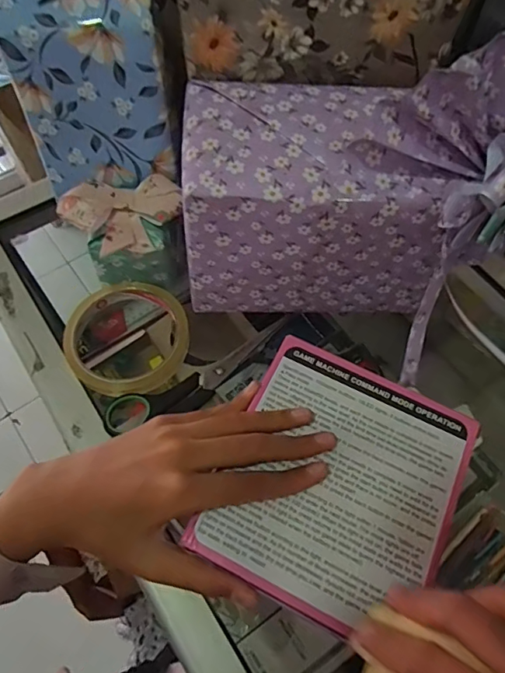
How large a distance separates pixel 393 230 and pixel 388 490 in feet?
0.505

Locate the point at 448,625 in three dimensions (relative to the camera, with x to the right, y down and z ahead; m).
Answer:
(0.075, 0.110, 0.185)

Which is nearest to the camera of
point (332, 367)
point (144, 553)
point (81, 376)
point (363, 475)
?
point (144, 553)

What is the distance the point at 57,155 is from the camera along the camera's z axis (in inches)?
14.08

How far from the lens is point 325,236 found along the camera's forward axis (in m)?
0.297

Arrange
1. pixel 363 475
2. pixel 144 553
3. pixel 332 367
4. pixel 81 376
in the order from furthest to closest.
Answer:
pixel 81 376 → pixel 332 367 → pixel 363 475 → pixel 144 553

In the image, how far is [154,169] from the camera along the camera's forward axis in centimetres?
36.8

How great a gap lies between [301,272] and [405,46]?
6.17 inches

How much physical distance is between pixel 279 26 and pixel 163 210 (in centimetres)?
13.6

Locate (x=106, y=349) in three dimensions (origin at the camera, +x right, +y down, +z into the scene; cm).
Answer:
(-17.7, 1.5, 58.4)

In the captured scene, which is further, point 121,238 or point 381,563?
point 121,238

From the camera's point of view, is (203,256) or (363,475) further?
(203,256)

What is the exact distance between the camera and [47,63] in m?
0.311

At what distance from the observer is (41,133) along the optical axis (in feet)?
1.116

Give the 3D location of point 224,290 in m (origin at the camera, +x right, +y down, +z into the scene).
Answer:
(-0.020, -0.033, 0.348)

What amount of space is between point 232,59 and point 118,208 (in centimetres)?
12.5

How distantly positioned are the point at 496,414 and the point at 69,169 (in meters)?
1.474

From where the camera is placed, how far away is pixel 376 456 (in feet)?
0.925

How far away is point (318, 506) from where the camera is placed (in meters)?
0.269

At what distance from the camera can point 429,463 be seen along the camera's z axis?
281mm

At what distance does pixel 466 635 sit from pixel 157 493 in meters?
0.145

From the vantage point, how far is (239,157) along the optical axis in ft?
0.910
